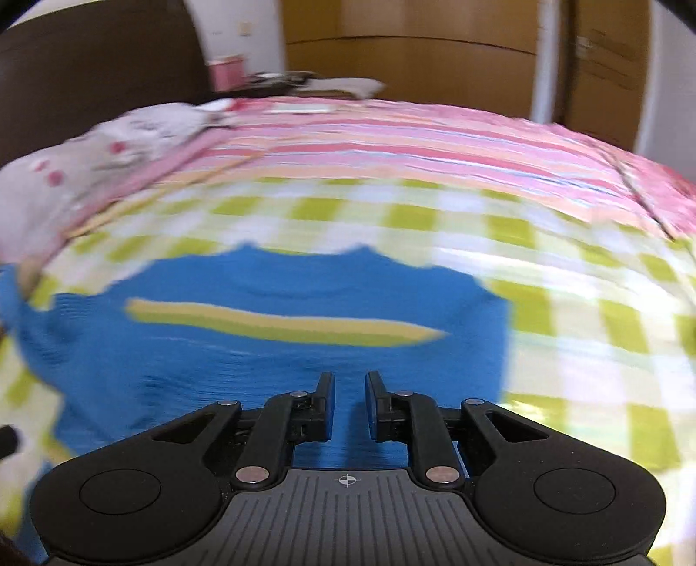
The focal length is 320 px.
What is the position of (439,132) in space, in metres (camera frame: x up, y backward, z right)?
(0.382, -0.648, 0.204)

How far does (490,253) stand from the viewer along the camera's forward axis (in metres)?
0.292

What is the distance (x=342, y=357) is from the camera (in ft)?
0.672

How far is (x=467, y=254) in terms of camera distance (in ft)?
0.961

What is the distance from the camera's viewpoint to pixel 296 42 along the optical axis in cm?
164.6

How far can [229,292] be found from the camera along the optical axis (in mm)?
261

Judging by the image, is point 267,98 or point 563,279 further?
point 267,98

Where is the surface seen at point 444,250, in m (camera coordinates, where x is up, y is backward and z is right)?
(0.048, -0.299, 0.091)

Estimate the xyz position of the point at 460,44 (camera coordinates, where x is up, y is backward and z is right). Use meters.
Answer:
(1.544, -1.417, 0.666)

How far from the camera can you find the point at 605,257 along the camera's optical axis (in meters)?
0.288

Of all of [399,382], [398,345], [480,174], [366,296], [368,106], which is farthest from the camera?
[368,106]

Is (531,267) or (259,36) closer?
(531,267)

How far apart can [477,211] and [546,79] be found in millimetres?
2206

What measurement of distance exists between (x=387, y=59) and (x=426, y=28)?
33.5 centimetres

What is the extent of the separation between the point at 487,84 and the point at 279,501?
7.249 ft

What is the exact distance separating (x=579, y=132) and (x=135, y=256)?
108.66 inches

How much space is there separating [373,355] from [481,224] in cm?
21.5

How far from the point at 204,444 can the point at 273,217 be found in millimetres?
338

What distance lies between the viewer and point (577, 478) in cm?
4.6

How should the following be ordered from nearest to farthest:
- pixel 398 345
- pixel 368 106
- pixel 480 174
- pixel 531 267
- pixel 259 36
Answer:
pixel 398 345 < pixel 531 267 < pixel 480 174 < pixel 368 106 < pixel 259 36

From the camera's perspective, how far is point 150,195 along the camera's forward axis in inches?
19.56

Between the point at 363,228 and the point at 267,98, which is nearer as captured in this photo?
the point at 363,228

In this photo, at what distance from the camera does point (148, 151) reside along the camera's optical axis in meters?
0.561
